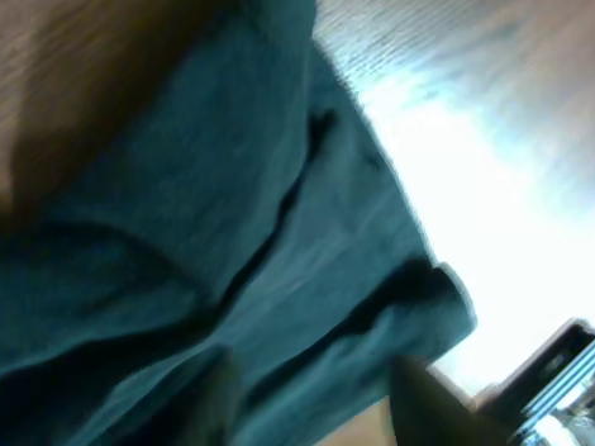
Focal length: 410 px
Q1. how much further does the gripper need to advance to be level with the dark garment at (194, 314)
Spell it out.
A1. fifty-three millimetres

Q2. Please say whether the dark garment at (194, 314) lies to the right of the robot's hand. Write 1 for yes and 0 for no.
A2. 0

